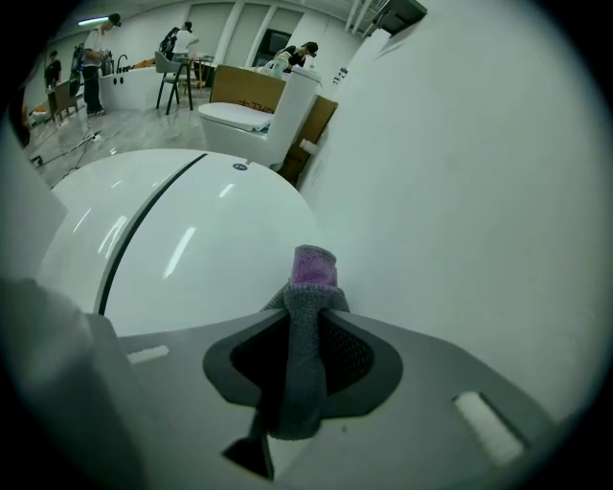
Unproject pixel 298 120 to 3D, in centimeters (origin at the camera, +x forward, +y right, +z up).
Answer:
(50.6, -3.4, 49.9)

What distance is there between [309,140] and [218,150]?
57.7cm

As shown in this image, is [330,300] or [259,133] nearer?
[330,300]

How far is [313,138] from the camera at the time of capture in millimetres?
851

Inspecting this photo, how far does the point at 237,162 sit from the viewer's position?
201mm

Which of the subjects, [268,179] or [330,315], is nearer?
[330,315]

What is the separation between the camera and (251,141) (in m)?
0.587

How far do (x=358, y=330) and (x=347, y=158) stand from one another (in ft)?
0.982

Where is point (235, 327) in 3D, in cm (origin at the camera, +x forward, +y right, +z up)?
(6.5, -3.8, -4.8)

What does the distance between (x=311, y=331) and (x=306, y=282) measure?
36mm

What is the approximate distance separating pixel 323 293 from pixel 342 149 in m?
0.346

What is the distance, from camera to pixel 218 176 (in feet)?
0.536

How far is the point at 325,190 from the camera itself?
33.6cm

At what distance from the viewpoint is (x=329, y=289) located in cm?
10.1

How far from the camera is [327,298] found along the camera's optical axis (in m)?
0.100

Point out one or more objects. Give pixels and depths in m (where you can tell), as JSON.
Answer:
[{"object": "cloth", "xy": [311, 278], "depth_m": 0.106}, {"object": "toilet lid", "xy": [172, 239]}]

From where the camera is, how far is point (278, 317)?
0.287 feet

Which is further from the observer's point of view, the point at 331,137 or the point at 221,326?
the point at 331,137
